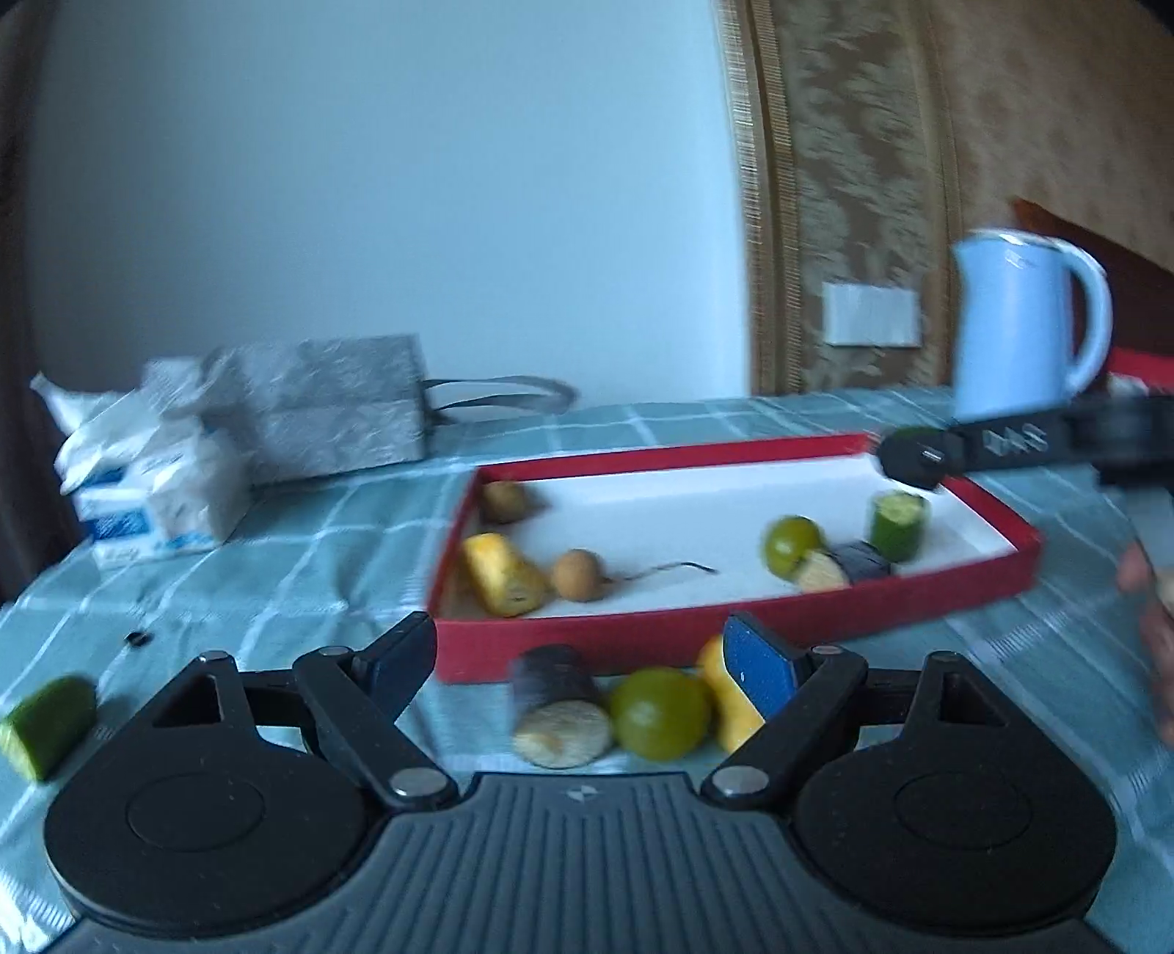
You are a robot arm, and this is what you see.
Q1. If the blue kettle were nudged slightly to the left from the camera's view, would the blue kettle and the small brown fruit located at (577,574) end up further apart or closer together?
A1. Closer together.

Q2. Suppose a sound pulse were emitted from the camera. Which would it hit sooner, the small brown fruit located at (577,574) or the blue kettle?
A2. The small brown fruit.

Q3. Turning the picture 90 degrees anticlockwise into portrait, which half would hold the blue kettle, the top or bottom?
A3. Top.

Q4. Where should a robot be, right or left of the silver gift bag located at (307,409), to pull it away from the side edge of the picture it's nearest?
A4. Right.

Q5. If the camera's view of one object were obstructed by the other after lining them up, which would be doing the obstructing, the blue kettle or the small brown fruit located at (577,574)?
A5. The small brown fruit.

